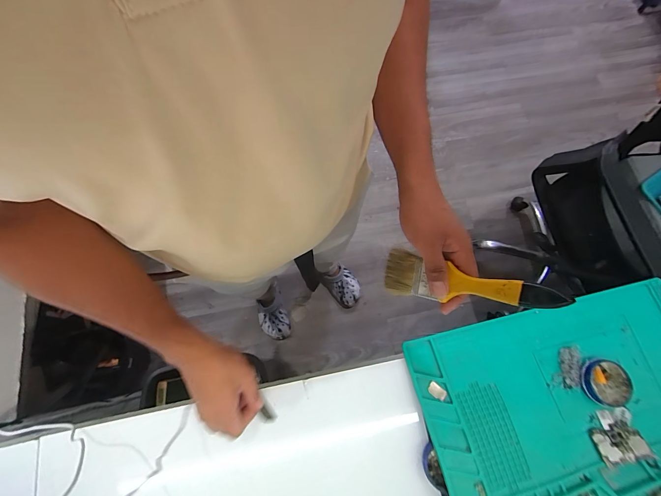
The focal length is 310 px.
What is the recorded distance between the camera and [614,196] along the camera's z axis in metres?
0.62

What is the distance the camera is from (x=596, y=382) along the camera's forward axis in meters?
0.44

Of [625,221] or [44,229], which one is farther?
[625,221]

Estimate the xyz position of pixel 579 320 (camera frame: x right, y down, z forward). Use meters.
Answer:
(0.394, 0.115, 0.488)

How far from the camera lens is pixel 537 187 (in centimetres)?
88.4

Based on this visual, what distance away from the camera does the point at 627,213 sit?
610 mm

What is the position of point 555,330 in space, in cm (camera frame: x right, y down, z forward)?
(34.8, 12.8, 47.7)

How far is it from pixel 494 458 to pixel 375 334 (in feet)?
2.65

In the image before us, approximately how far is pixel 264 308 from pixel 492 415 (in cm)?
89.9

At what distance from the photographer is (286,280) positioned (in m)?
1.27

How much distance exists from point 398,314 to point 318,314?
0.35 meters

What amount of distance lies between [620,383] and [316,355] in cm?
88.9

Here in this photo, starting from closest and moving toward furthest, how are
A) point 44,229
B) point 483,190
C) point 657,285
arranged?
point 44,229 < point 657,285 < point 483,190

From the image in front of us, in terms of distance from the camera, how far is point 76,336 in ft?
3.58

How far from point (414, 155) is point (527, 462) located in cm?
42.1

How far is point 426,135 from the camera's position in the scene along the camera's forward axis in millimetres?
340

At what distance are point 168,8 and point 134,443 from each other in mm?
523

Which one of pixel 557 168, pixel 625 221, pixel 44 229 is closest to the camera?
pixel 44 229

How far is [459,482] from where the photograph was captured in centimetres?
39.2

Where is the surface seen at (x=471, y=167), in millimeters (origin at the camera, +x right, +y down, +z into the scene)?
(709, -404, 1549)

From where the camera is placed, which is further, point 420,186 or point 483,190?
point 483,190

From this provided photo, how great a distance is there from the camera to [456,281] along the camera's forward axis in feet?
1.13

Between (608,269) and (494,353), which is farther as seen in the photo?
(608,269)
